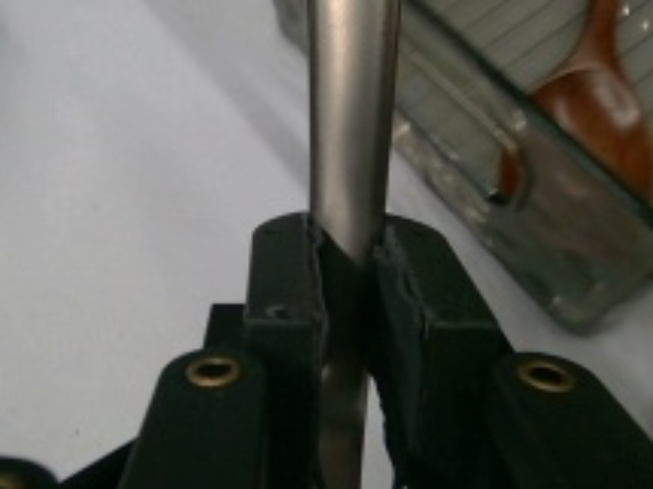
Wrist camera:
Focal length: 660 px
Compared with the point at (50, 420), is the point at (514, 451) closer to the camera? yes
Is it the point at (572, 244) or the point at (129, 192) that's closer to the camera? the point at (572, 244)
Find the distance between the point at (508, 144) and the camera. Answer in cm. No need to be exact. 15 cm
